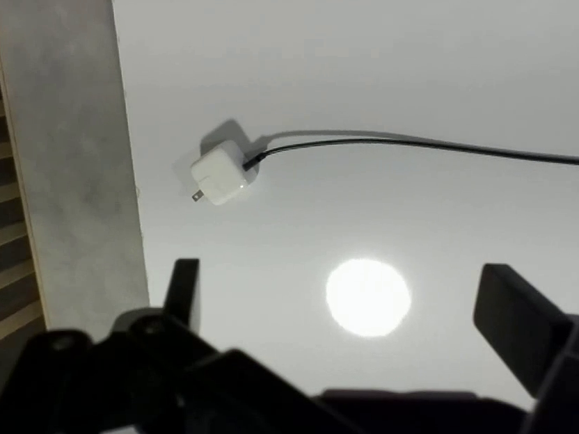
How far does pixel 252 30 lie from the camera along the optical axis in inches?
16.59

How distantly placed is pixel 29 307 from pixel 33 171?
0.907ft

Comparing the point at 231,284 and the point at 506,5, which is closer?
the point at 506,5

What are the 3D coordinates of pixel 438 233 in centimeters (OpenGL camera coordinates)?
(12.5, -1.4, -44.4)

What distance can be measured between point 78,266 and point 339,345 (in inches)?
13.03

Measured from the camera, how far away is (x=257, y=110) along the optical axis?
0.45 meters

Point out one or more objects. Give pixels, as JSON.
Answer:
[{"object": "cable", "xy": [499, 153]}]

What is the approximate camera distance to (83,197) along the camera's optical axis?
1.856 ft

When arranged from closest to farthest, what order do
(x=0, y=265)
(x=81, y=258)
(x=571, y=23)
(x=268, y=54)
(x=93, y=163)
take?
(x=571, y=23)
(x=268, y=54)
(x=93, y=163)
(x=81, y=258)
(x=0, y=265)

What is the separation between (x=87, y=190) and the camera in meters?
0.56

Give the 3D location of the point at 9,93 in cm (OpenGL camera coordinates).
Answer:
(-30.8, 13.6, -54.1)

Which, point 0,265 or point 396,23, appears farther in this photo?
point 0,265

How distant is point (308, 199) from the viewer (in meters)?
0.47

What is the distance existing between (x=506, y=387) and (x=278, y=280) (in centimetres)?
23.2

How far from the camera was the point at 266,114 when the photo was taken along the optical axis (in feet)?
1.47

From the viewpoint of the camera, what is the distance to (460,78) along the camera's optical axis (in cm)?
39.2

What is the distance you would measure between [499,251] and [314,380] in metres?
0.24

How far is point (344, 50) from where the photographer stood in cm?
40.7
